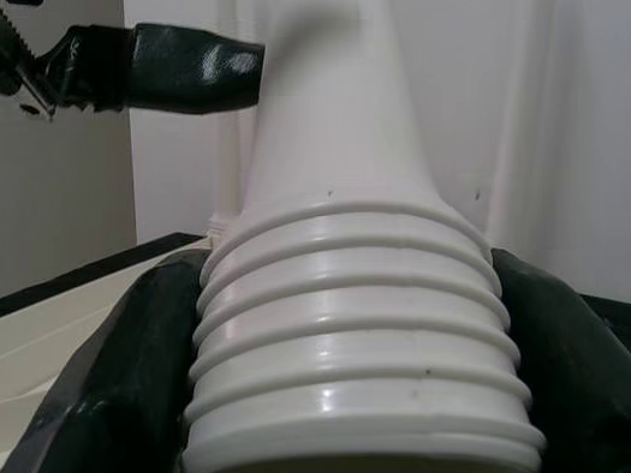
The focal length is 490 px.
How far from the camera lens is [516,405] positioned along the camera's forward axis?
0.200 feet

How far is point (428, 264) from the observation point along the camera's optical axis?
0.207 ft

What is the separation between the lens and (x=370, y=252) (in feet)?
0.20

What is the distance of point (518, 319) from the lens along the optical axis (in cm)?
7.2

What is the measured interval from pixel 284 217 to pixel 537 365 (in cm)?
4.0

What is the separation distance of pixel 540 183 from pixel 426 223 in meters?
0.52

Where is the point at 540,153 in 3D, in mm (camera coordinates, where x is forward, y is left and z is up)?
(519, -236, 88)

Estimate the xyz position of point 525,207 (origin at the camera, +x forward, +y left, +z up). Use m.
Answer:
(0.535, -0.227, 0.032)

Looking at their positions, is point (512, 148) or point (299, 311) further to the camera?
point (512, 148)

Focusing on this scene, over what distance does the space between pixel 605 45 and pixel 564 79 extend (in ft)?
0.15

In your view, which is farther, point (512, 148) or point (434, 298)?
point (512, 148)

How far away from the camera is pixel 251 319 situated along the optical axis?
6.1cm

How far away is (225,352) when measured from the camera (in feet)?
0.20

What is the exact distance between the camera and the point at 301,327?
5.7 centimetres

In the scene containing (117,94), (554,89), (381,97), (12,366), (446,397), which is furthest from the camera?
(554,89)

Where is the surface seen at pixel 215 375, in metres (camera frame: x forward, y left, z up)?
(0.061, 0.013, -0.017)

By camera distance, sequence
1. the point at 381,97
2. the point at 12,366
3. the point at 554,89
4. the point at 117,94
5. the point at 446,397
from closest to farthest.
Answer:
the point at 446,397 → the point at 381,97 → the point at 117,94 → the point at 12,366 → the point at 554,89

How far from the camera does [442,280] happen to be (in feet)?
0.20

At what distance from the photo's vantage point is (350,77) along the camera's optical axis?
0.298ft

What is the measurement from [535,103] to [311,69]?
0.46m

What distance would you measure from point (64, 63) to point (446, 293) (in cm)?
14.0

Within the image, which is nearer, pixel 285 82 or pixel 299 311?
pixel 299 311

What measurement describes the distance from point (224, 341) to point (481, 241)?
0.04 meters
